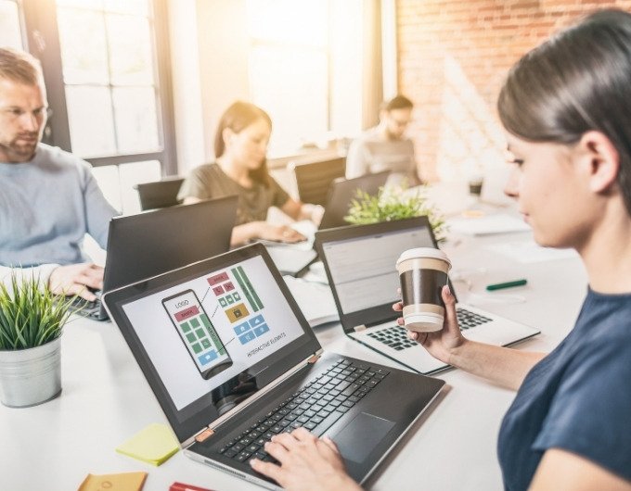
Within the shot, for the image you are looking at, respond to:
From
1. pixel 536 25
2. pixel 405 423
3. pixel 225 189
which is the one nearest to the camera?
pixel 405 423

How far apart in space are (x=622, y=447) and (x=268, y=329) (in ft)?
2.17

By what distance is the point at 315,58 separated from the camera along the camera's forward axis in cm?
495

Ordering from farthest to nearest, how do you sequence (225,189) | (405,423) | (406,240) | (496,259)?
(225,189) → (496,259) → (406,240) → (405,423)

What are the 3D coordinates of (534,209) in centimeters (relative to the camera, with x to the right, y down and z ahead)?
(28, -5, 72)

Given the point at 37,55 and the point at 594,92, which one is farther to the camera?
the point at 37,55

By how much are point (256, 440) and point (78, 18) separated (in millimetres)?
2978

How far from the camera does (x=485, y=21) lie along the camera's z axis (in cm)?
475

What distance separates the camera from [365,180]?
215 cm

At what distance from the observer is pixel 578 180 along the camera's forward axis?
2.20 ft

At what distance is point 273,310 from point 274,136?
143 inches

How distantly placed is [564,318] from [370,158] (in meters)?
2.72

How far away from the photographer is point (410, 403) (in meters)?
0.97

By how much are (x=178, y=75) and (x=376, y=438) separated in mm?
3231

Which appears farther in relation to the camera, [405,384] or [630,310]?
[405,384]

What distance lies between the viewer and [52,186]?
2018mm

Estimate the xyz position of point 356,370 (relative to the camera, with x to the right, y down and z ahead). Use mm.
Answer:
(81, 245, 1092)

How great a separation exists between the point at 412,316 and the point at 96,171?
284cm

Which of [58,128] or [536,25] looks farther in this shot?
[536,25]

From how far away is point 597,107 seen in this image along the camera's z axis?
627 millimetres

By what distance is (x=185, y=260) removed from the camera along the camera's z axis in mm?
1359

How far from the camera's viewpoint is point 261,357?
104 centimetres

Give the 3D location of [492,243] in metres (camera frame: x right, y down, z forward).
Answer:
(0.70, -0.01, 2.20)
